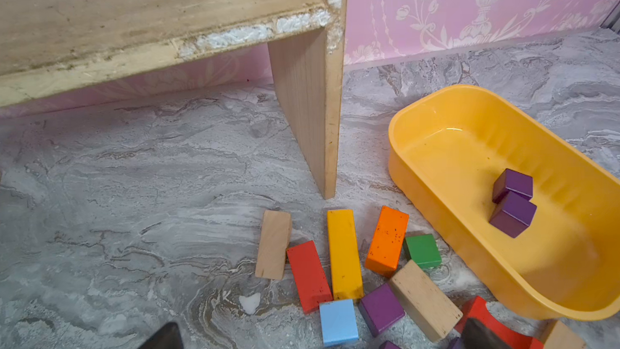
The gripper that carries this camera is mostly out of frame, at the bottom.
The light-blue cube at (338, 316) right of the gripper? yep
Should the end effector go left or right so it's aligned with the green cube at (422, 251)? right
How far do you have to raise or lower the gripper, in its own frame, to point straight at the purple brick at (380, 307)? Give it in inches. 4.9 inches down
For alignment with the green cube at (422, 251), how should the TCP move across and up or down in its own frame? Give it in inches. 4.0 inches right; 4.4 inches down
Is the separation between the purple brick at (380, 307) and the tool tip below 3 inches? nope
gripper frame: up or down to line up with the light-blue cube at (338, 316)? down
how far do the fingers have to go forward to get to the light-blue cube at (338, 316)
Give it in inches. 4.1 inches
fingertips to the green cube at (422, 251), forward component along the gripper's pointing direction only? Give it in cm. 16.3 centimeters
